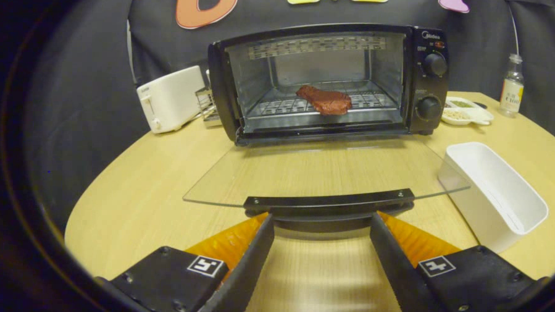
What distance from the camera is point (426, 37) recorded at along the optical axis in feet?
0.525

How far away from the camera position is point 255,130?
1.034 ft

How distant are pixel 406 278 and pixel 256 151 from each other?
0.291 meters

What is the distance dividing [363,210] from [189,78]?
60.2cm

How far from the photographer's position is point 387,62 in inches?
10.45

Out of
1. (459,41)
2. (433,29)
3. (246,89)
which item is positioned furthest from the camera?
(459,41)

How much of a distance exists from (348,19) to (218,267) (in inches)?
28.64

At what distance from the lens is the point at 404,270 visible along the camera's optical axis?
6.5cm

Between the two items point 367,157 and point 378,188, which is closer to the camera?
point 378,188

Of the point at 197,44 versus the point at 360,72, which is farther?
the point at 197,44

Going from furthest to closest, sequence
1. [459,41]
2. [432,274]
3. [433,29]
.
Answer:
[459,41], [433,29], [432,274]

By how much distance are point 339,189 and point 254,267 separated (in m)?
0.145

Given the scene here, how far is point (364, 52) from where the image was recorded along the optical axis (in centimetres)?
35.2

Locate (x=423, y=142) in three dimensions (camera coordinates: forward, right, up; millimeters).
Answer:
(253, 223, 22)

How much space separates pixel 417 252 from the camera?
74 millimetres

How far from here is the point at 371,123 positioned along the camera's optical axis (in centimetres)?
26.6

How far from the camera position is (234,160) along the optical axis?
12.27 inches

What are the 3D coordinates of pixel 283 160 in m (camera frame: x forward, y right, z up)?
(0.287, 0.008, -0.008)

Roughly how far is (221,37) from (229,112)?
0.513m

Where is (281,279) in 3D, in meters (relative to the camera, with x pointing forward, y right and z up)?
(0.136, -0.004, -0.115)

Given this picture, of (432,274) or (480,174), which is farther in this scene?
(480,174)

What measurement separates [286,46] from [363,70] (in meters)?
0.215

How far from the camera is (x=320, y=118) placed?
0.963 feet
